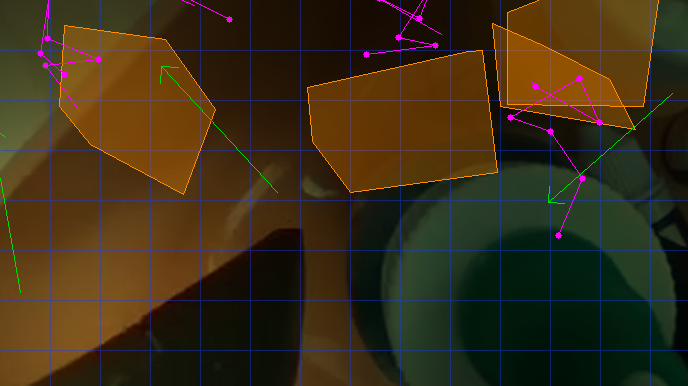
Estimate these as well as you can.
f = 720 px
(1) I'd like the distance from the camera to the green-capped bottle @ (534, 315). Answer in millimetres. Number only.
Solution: 53
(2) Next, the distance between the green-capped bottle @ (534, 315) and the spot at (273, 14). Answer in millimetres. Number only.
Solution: 66
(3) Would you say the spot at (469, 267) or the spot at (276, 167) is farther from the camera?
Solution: spot at (276, 167)
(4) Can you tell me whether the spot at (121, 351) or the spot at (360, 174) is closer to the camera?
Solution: spot at (121, 351)
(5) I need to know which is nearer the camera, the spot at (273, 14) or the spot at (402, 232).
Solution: spot at (402, 232)
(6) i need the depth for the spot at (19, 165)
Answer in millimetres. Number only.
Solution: 83
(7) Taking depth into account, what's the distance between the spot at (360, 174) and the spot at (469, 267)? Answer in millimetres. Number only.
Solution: 99
